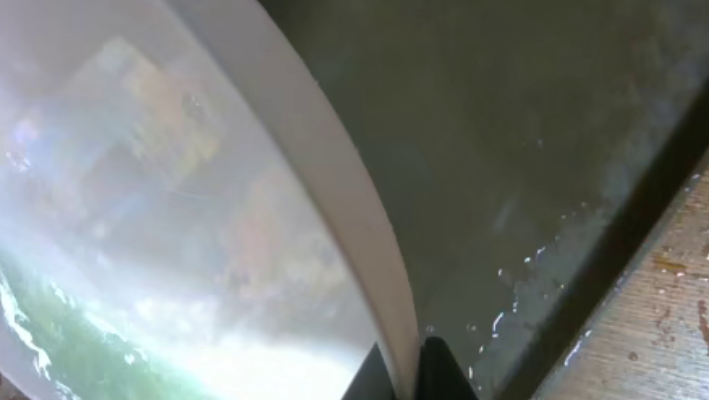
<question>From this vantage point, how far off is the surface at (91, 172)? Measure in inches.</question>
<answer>5.1 in.</answer>
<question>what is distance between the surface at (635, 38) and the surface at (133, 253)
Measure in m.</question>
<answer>0.207 m.</answer>
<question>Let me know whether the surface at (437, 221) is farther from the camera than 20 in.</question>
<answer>No.</answer>
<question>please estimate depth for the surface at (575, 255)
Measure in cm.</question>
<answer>23.6 cm.</answer>
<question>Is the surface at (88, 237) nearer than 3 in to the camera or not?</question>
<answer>No.</answer>
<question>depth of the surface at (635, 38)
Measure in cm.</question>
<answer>21.0 cm.</answer>
